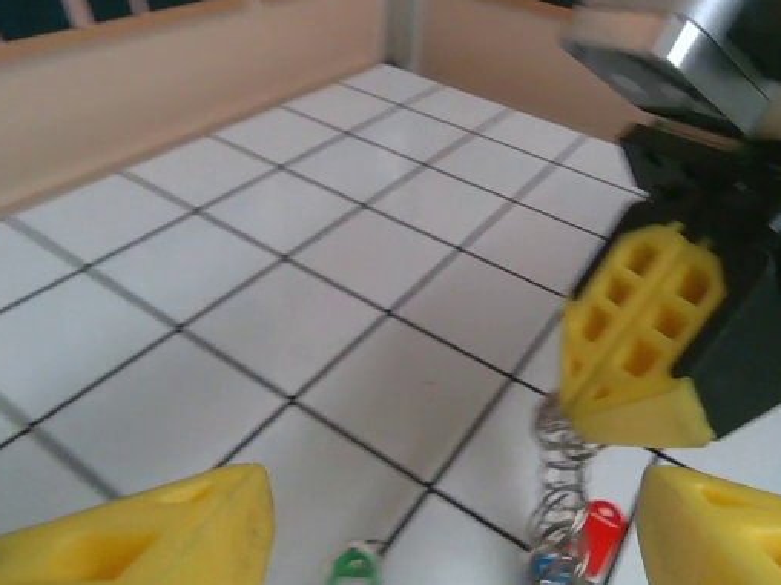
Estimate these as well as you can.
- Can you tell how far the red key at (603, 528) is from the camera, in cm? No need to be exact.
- Roughly 32 cm
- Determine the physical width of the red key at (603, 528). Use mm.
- Roughly 21 mm
